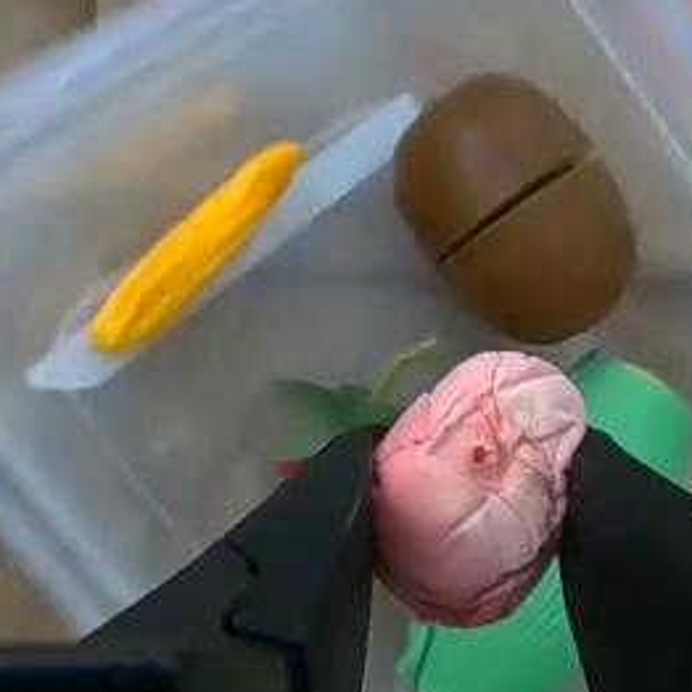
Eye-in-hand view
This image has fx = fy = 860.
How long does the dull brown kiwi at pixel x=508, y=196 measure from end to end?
around 6.4 cm

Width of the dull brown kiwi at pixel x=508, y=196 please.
around 4.5 cm

